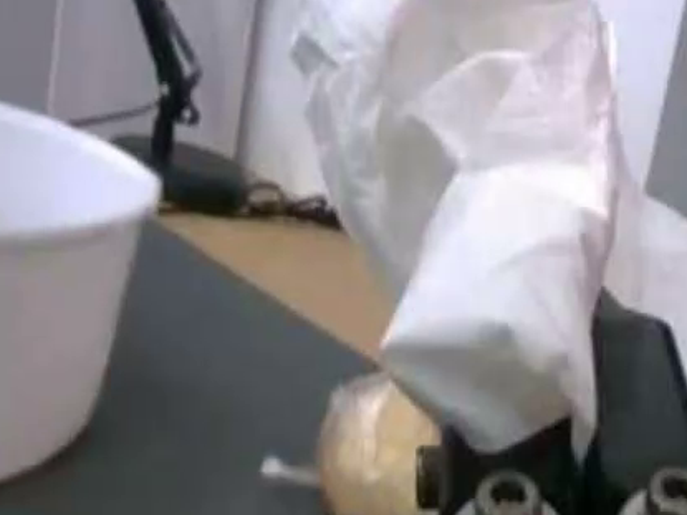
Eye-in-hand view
[request] If I'm looking through this camera, how far away is the crumpled white tissue located at x=470, y=151? No need to be exact.
[reply] 12 centimetres.
[request] Answer this for the image: pixel x=282, y=434 closer to the camera than pixel x=313, y=340?
[reply] Yes.
[request] What's the camera's distance to pixel x=317, y=371? No need to be exact.
[reply] 55 centimetres.
[request] Along the camera's optical axis, how much farther is pixel x=212, y=81 than pixel x=449, y=173? No need to be exact.
[reply] 97 centimetres.
[request] Please report the distance between the lens and pixel x=472, y=65. No need to be exact.
[reply] 12 centimetres.
[request] Camera-to-pixel x=219, y=279 range? No need to be exact.
[reply] 67 centimetres.
[request] Roughly how far is pixel x=212, y=81 from the crumpled white tissue located at x=470, y=151 in the actual scene? No need to be exact.
[reply] 100 centimetres.
